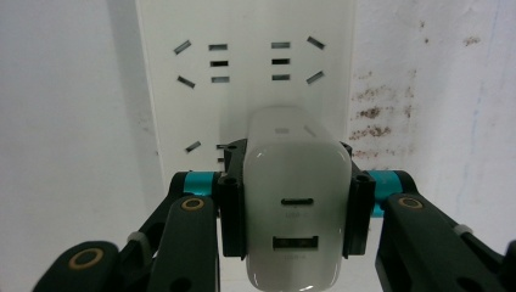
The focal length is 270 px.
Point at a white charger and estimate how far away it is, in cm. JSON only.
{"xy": [298, 161], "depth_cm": 7.2}
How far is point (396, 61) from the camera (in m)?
0.136
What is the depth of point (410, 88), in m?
0.140
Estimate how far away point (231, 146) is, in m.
0.118
